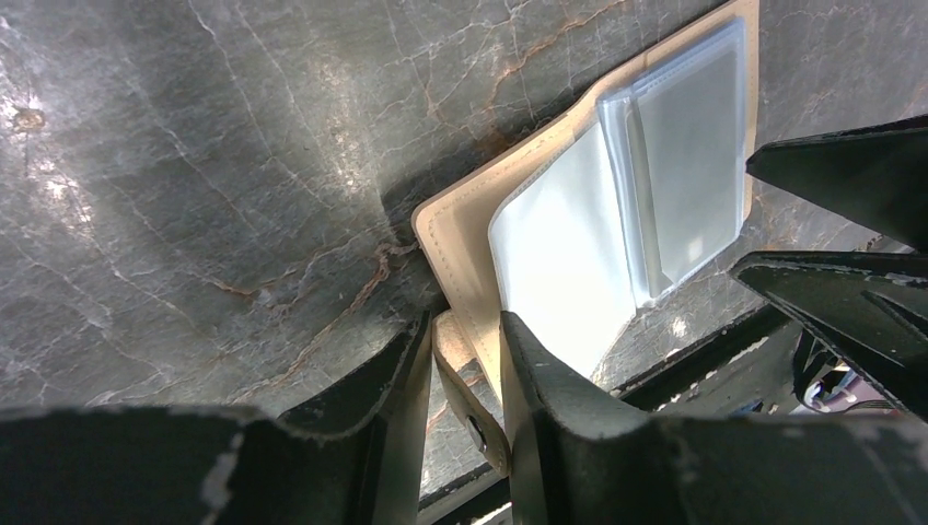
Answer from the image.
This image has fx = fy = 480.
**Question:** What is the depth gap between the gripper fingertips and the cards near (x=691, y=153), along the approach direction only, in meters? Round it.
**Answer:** Approx. 0.06 meters.

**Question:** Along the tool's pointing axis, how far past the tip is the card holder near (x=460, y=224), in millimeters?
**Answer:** Approx. 15 millimeters.

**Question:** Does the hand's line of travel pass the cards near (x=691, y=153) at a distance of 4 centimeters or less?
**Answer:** No.

